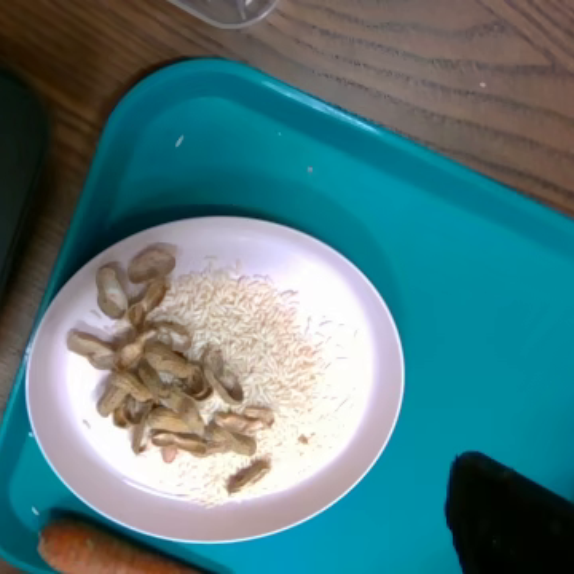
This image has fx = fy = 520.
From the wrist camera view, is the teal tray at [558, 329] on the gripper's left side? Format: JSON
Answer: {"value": false}
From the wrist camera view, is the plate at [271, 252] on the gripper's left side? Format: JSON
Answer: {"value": false}
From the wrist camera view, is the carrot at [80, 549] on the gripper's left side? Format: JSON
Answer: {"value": true}
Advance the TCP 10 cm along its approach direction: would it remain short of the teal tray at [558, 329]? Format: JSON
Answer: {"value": true}
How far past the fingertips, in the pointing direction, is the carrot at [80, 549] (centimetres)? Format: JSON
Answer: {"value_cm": 12.7}
